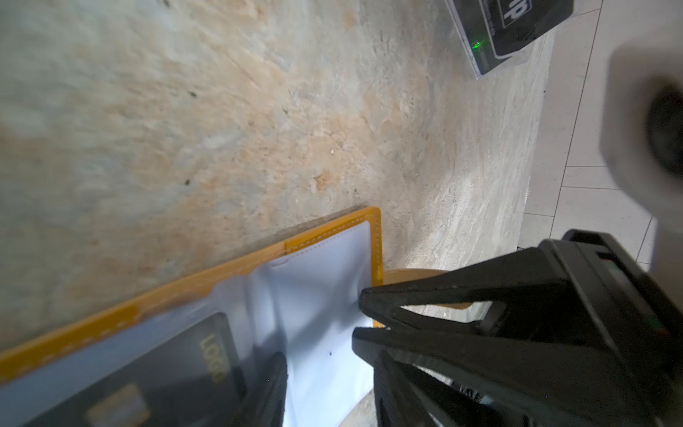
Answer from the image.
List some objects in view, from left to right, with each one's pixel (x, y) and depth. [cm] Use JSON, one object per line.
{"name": "black card", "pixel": [195, 376], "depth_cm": 6.9}
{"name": "black electronic device", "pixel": [491, 32], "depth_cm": 15.4}

